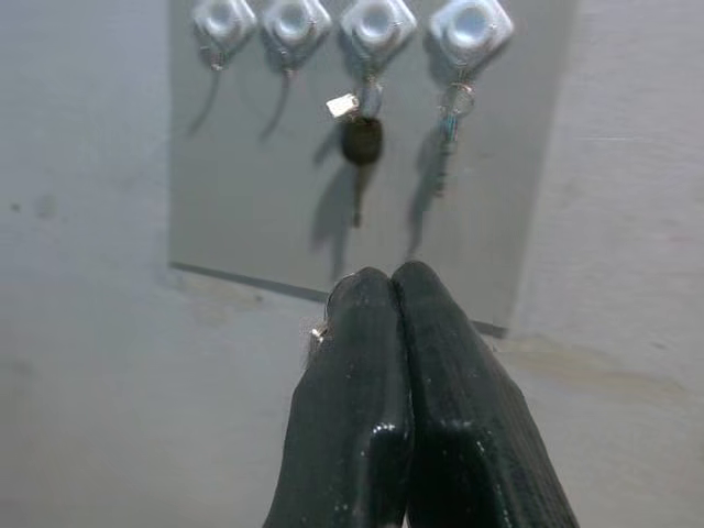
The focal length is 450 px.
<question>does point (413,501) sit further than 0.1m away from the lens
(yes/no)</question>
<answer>no</answer>
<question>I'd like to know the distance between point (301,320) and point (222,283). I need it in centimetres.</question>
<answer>8.3cm</answer>
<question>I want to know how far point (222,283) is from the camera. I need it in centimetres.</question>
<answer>40.4cm</answer>
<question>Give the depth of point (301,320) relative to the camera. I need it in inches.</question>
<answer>15.2in</answer>
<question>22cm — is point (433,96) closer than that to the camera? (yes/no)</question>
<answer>no</answer>
